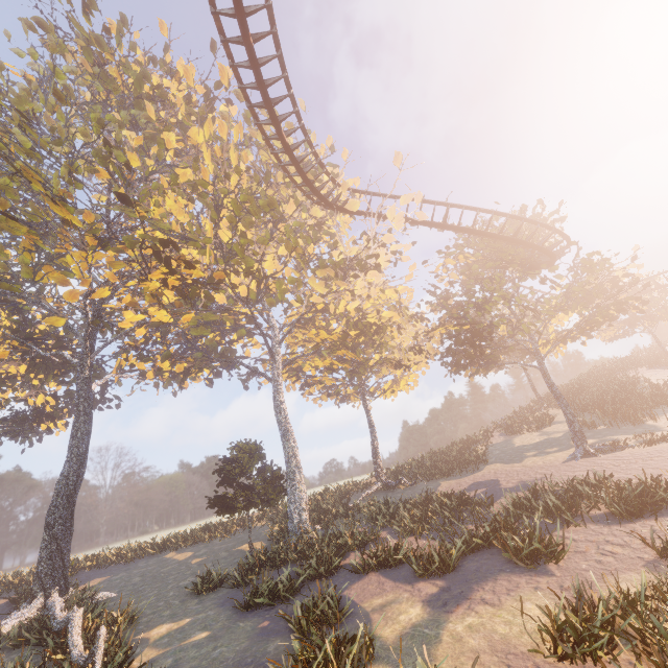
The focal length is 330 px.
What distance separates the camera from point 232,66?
14281 mm

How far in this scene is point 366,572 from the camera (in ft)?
44.8

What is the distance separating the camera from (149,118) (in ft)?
77.3

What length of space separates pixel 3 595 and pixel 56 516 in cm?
1048

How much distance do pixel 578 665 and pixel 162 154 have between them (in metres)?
23.2

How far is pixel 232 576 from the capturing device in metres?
16.2

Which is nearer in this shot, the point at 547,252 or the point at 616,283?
the point at 547,252

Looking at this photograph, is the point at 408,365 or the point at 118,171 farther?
the point at 408,365

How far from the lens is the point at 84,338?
2130cm

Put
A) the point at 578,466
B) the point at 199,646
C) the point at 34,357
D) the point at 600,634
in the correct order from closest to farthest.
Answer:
the point at 600,634 < the point at 199,646 < the point at 578,466 < the point at 34,357

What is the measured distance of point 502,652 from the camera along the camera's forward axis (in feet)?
24.7

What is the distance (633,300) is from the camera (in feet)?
78.9

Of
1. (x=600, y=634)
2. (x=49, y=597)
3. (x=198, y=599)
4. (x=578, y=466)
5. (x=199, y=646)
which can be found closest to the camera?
(x=600, y=634)

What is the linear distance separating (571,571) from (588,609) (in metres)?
3.56

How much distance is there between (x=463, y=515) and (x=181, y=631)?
13696mm

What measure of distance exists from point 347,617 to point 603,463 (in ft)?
58.8

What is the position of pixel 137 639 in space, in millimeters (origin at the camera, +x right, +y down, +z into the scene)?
(-7603, 11797, 12906)

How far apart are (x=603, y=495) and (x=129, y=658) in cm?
1823

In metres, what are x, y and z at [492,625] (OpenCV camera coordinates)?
(4.01, 7.40, 8.47)

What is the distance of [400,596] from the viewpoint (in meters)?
11.0

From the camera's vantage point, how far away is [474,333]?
25234 millimetres

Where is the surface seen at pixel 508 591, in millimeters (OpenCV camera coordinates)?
(5087, 7486, 9719)
